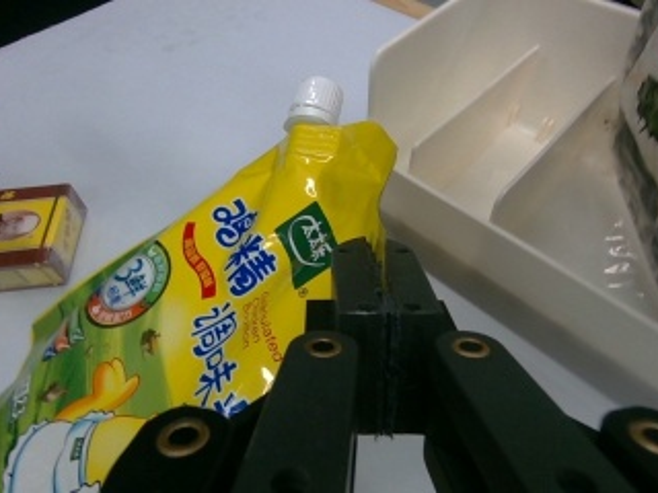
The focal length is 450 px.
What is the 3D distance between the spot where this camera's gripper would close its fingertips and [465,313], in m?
0.140

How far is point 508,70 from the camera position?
0.828ft

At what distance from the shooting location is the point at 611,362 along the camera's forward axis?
0.214 meters

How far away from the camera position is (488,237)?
21.0cm

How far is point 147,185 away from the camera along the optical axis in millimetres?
296

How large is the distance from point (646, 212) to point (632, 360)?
0.068 meters

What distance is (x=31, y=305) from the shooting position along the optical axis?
24.4 cm

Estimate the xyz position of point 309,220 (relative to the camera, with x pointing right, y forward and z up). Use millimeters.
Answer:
(-7, 162, 9)

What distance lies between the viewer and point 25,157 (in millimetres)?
316

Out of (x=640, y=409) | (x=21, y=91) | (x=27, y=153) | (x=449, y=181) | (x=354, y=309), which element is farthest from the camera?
(x=21, y=91)

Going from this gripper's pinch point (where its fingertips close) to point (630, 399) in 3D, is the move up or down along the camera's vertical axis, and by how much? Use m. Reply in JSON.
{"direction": "down", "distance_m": 0.063}

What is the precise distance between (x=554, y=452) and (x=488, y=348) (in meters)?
0.023

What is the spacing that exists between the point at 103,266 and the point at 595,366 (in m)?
0.269

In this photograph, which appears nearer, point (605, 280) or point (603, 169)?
point (605, 280)

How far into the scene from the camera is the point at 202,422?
0.189 feet

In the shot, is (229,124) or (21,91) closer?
(229,124)

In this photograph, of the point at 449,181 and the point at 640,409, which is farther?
the point at 449,181

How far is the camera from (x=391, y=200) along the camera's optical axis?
25.1 cm

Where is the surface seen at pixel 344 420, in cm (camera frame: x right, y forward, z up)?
(0.2, 5.6, -2.2)

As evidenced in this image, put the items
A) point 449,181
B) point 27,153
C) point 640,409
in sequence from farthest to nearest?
1. point 27,153
2. point 449,181
3. point 640,409

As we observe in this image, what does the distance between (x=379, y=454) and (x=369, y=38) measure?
34.4cm

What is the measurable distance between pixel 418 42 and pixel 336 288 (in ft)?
0.639

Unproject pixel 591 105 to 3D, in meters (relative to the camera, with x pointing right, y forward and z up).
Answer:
(0.143, 0.242, 0.077)

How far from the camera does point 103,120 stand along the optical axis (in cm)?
33.8

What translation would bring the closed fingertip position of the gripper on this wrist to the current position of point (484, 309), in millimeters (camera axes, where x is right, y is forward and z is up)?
(73, 124, -25)

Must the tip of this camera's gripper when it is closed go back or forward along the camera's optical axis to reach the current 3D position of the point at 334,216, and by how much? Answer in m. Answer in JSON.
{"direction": "forward", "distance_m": 0.049}

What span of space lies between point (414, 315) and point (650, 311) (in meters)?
0.214
